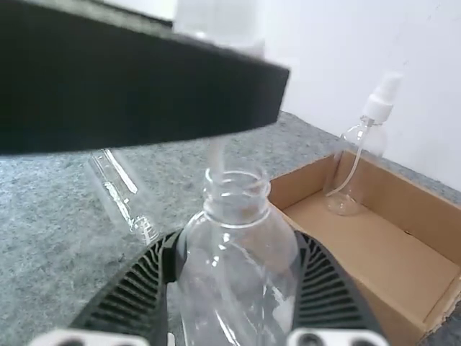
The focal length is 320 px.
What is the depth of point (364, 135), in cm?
30.9
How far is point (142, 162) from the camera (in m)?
0.384
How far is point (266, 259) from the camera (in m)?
0.111
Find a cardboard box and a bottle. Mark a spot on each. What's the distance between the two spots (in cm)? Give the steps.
Cardboard box: pixel (397, 248), depth ≈ 31.8 cm
Bottle: pixel (365, 140), depth ≈ 30.9 cm
Gap in the image plane ≈ 11.0 cm
Depth gap = 31.8 − 30.9 = 0.9 cm
Straight-line distance = √(gap in the image plane² + depth gap²) = √(11.0² + 0.9²) = 11.0 cm
